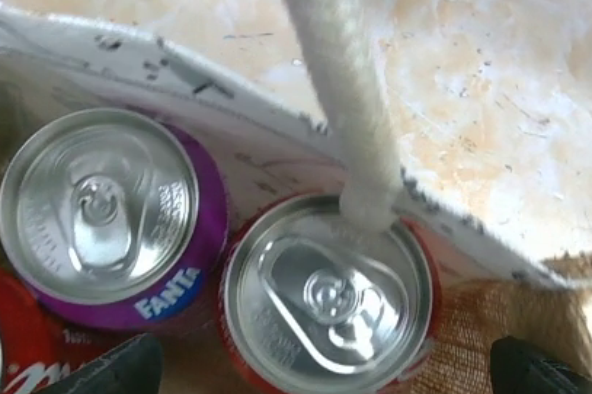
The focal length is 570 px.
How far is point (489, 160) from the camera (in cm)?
27.3
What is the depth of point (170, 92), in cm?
15.4
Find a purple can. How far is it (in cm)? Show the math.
Location: (114, 202)
Opposite edges: (93, 325), (131, 112)
Size in pixels = √((131 - 93)² + (325 - 112)²) = 216 px
True size ≈ 6.0 cm
Distance from the camera = focal length · true size / size in pixels = 570 · 6.0 / 216 = 15.8 cm
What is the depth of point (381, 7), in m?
0.28
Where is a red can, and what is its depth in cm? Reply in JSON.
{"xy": [45, 348], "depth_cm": 15.9}
